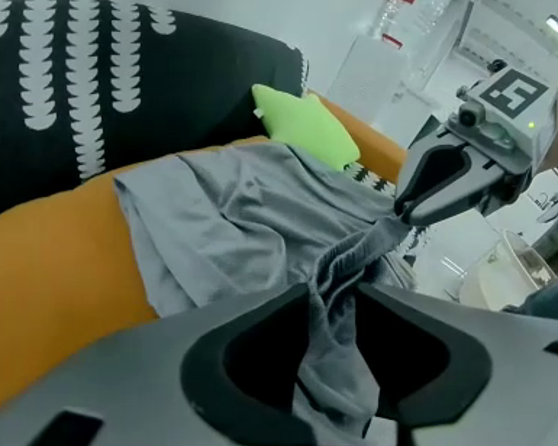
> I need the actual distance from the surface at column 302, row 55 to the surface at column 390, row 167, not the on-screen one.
45.4 cm
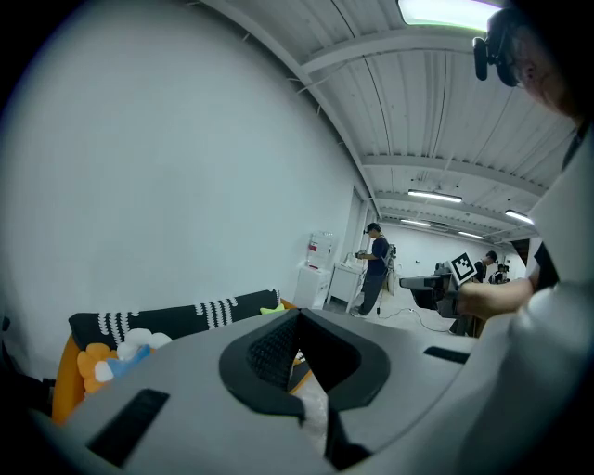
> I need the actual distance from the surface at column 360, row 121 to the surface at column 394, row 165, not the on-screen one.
98.4 cm
